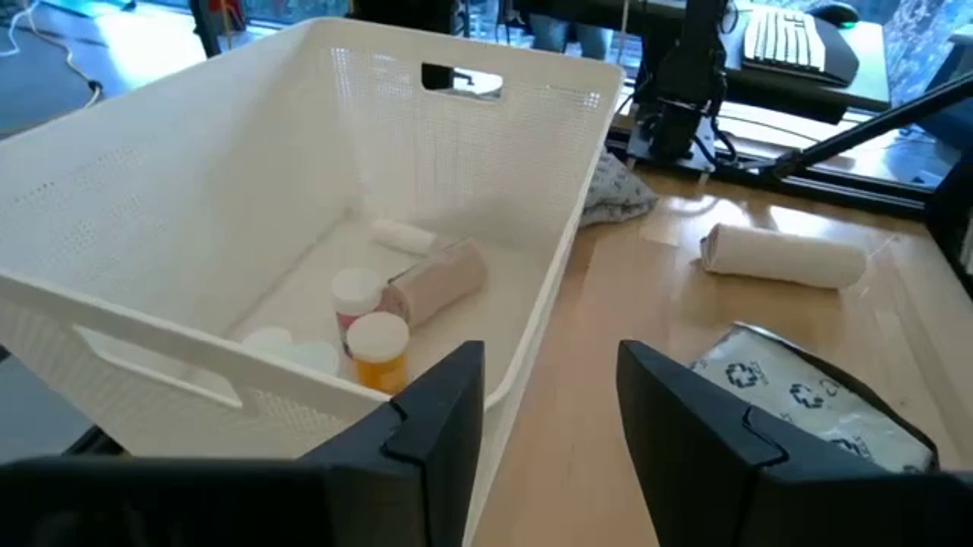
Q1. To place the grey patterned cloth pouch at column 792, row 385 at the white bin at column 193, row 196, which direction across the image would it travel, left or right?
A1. Left

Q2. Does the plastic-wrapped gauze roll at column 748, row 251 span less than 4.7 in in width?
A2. Yes

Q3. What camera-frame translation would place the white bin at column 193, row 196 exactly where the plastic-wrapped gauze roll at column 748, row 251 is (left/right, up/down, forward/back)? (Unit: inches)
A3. Right 20.3 in, down 1.3 in, forward 6.9 in

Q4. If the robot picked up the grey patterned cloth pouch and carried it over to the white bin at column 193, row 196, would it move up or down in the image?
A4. Up

